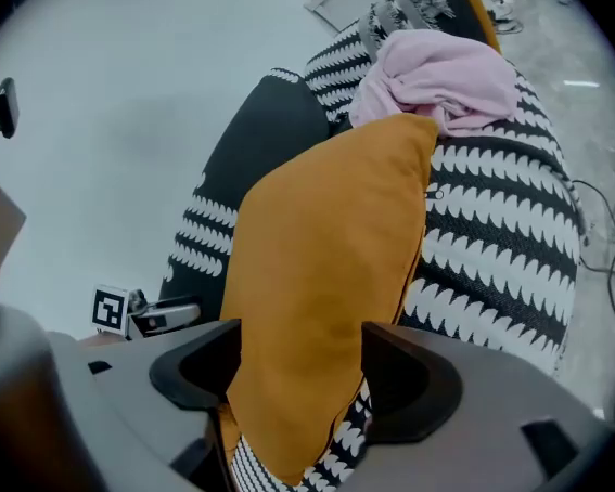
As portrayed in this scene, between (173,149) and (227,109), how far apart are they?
0.688 ft

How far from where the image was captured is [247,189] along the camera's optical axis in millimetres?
378

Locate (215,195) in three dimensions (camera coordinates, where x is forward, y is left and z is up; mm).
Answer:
(356, 227, 124)

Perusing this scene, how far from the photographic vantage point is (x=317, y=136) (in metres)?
0.438

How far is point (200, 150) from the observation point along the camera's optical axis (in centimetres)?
37.3

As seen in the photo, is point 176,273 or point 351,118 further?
point 176,273

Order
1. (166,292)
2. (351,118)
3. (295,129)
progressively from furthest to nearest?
(295,129) → (166,292) → (351,118)

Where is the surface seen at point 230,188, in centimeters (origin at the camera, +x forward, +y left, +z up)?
(36.5, 19.1, 14.4)

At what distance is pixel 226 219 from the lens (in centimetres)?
36.8

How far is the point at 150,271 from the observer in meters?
0.346

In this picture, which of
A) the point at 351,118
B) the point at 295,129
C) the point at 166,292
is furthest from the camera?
the point at 295,129

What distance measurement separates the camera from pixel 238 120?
36.1 cm

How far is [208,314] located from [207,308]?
1.9cm

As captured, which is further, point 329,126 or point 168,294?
point 329,126

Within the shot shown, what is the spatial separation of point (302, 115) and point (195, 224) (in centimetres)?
43.6

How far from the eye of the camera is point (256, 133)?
0.373 metres

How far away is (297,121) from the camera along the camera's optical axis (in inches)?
16.01

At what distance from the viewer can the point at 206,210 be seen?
35.2cm

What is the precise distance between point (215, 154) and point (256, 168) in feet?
0.391

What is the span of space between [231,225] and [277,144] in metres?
0.251

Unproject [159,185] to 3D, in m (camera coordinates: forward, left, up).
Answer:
(0.330, 0.400, 0.163)

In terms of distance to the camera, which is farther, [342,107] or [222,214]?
[342,107]

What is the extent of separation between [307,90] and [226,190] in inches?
16.67
